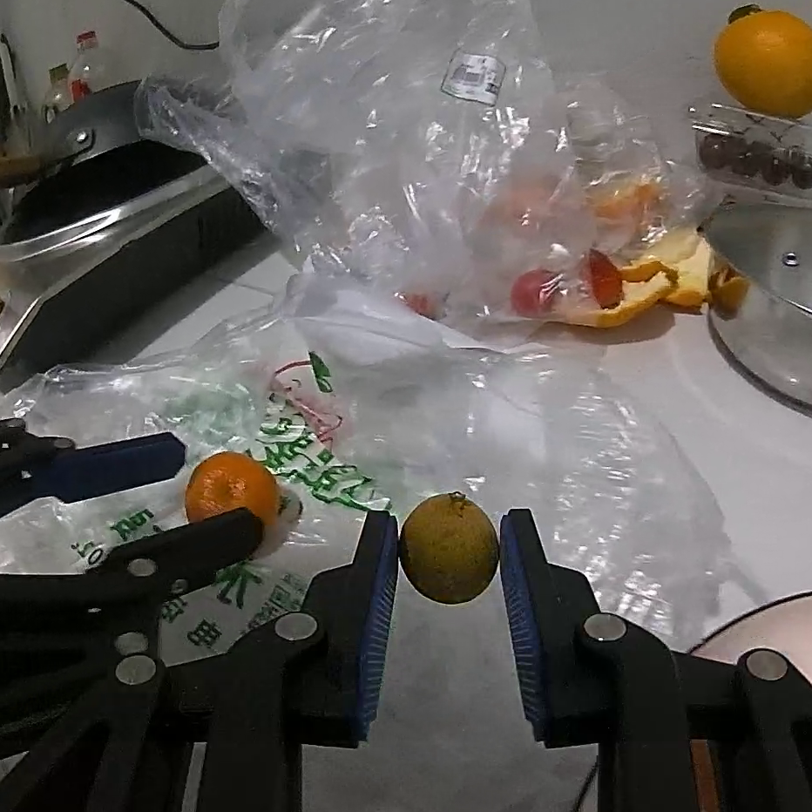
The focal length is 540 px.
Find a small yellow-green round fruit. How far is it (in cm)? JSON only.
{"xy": [450, 552], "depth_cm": 11.4}
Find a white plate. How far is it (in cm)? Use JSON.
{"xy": [787, 619], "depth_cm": 13.4}
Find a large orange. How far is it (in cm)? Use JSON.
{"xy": [770, 59], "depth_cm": 28.3}
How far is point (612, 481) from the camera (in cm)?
15.2
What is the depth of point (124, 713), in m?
0.054
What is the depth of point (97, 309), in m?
0.314
